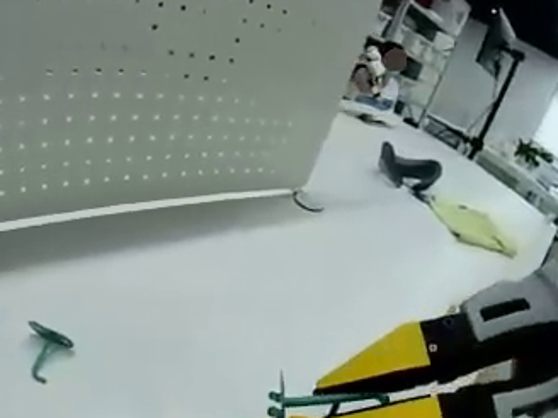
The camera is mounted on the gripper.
Operator: 80 centimeters — is the spot at (186,213) closer than that to the camera?
a. Yes b. No
Robot: a
Operator: Which of the spot at (148,410) and the spot at (252,337) is at the greater distance from the camera?
a. the spot at (252,337) b. the spot at (148,410)
Robot: a
Operator: Not the pixel distance, the real one: how far is the spot at (252,337) from the spot at (443,17)?
a. 516 centimeters b. 2061 centimeters c. 1031 centimeters
Robot: a
Operator: Find the depth of the spot at (490,62).
a. 84 centimeters b. 168 centimeters
Robot: b
Operator: Depth to the spot at (414,369), please.
a. 6 centimeters b. 3 centimeters c. 12 centimeters
Robot: c
Operator: For this image, is the camera closer to the spot at (443,17) or not, when compared with the spot at (339,63)?
a. No b. Yes
Robot: a
Operator: How far off is the spot at (148,410) from the spot at (490,62)?
a. 220 centimeters b. 122 centimeters c. 38 centimeters d. 68 centimeters
Robot: a
